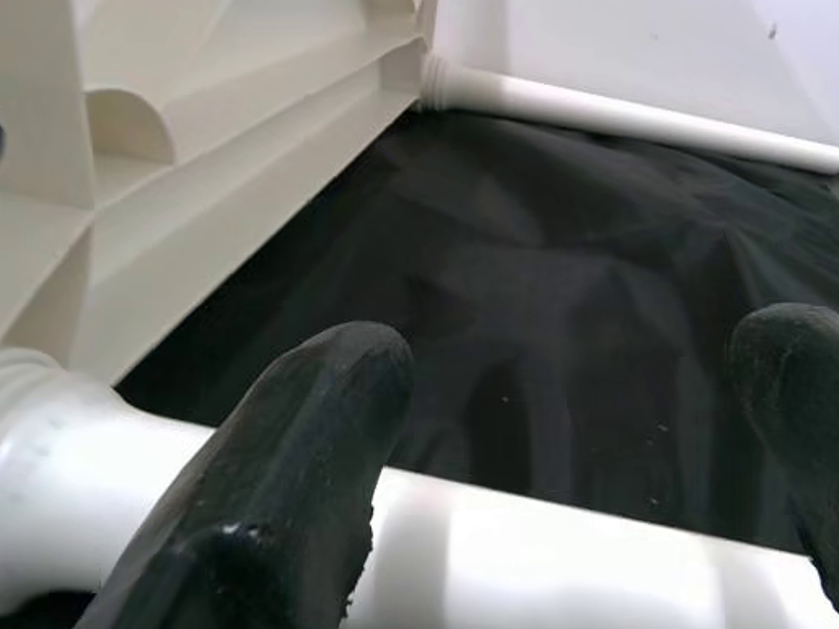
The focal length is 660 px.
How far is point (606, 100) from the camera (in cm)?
61.6
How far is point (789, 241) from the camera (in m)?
0.402
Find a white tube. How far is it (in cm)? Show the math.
Pixel: (450, 85)
Edge pixels: (424, 80), (834, 172)
Size in the image = sqrt((834 - 424)**2 + (172 - 80)**2) = 420 px
Actual size ~ 38.3 cm
Depth = focal length * actual size / size in the image = 660 * 38.3 / 420 = 60.2 cm
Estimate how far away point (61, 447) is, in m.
0.130
